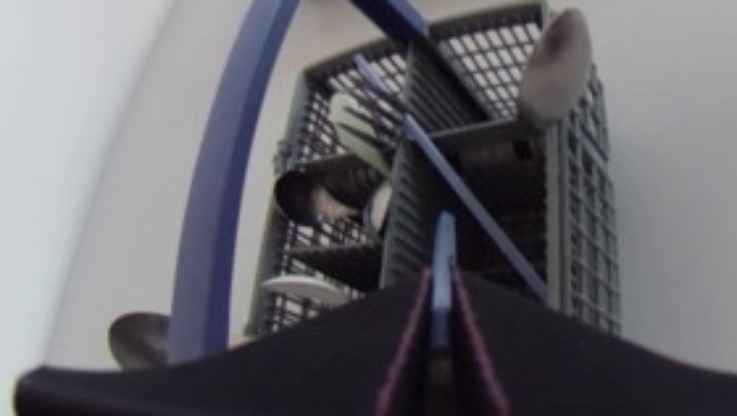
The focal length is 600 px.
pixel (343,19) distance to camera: 53 centimetres
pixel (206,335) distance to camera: 16 centimetres
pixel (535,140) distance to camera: 26 centimetres
